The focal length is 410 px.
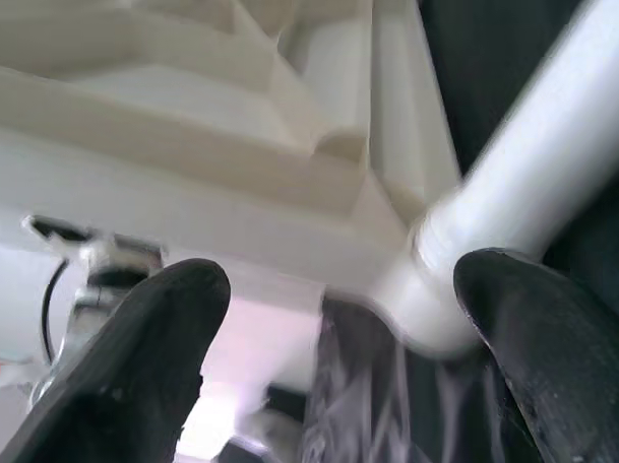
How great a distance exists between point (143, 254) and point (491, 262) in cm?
29.4

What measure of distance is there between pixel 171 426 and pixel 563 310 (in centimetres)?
7.0

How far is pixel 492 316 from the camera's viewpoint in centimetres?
8.7

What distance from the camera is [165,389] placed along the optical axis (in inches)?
2.73

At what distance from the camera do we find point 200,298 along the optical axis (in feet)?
0.273

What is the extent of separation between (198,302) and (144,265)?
0.891 feet

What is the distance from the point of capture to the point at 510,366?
0.079m

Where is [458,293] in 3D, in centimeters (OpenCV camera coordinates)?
(3.7, 1.5, 10.1)

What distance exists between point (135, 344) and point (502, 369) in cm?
7.0

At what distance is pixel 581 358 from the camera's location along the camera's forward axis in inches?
2.46

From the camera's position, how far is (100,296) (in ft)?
1.046

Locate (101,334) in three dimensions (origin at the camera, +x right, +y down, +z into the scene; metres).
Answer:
(-0.034, 0.017, 0.066)

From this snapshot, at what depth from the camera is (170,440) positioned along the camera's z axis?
70 millimetres

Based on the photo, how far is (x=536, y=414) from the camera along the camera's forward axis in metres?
0.071

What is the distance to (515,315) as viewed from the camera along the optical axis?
79 mm

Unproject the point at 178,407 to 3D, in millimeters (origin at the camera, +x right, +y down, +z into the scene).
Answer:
(-23, 31, 73)

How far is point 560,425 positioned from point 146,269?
1.031 ft
